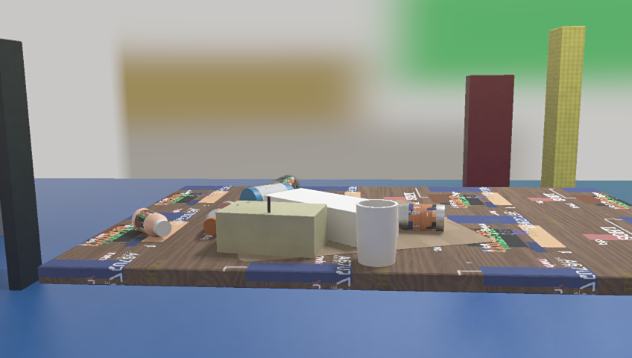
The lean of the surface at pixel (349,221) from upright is 0°.
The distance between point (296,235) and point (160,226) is 27.3 centimeters.
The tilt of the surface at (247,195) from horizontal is 90°.
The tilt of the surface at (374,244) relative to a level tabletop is 87°.
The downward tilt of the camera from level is 9°.
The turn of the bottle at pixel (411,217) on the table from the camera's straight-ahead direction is 78°.
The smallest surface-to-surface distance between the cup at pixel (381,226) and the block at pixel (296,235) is 6.7 centimeters.
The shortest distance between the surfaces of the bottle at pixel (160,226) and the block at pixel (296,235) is 11.6 centimeters.
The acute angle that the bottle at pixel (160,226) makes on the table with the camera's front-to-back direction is 39°.
